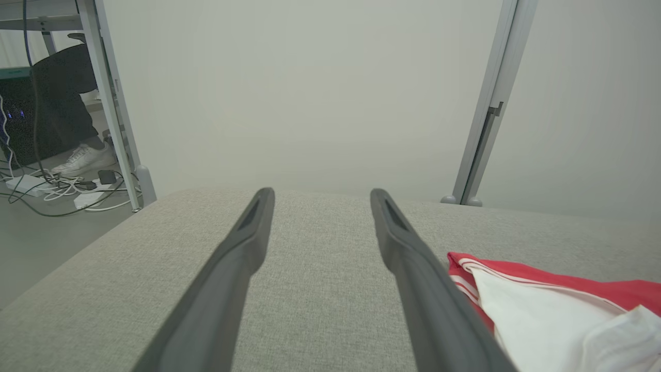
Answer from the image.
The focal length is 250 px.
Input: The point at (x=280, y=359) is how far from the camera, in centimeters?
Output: 18.9 centimeters
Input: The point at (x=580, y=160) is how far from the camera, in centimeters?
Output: 64.2 centimeters
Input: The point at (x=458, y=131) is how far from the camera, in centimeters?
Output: 65.6 centimeters
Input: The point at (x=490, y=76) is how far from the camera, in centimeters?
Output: 59.4 centimeters
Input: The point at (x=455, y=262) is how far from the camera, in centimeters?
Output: 26.6 centimeters
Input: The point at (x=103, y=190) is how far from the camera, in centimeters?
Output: 117.1 centimeters
